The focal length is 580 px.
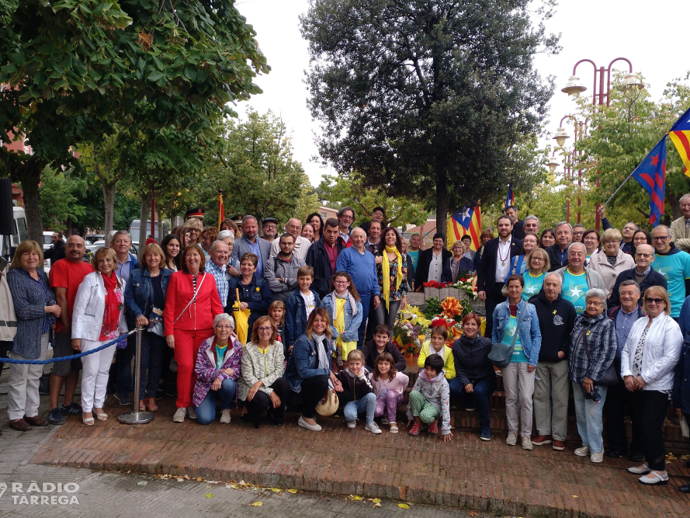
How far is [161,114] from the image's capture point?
689 centimetres

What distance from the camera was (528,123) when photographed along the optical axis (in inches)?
526

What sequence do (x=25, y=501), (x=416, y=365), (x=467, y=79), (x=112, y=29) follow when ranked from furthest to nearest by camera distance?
(x=467, y=79)
(x=416, y=365)
(x=112, y=29)
(x=25, y=501)

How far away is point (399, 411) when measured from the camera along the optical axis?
7047 millimetres

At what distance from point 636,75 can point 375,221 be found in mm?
14962

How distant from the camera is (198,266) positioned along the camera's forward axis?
6.74m

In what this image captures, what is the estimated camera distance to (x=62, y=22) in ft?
18.9

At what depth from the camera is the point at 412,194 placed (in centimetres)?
1469

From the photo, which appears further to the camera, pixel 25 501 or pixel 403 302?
pixel 403 302

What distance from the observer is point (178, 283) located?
670cm

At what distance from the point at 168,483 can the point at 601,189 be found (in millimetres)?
16264

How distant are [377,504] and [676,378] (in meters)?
3.11

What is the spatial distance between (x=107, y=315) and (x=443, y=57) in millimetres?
9178

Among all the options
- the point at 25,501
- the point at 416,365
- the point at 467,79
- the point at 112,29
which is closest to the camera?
the point at 25,501

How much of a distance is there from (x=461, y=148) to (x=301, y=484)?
368 inches

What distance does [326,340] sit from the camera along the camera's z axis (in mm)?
6878

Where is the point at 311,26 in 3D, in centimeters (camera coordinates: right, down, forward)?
(-78, -547, 1375)

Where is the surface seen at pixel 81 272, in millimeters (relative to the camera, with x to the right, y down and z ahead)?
(-2971, 157, 6624)

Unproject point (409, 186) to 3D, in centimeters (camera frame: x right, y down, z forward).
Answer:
(159, -178, 1439)

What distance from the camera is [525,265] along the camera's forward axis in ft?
24.1

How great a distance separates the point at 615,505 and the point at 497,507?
103 cm

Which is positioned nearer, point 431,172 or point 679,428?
point 679,428

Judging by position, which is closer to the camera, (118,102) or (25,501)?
(25,501)
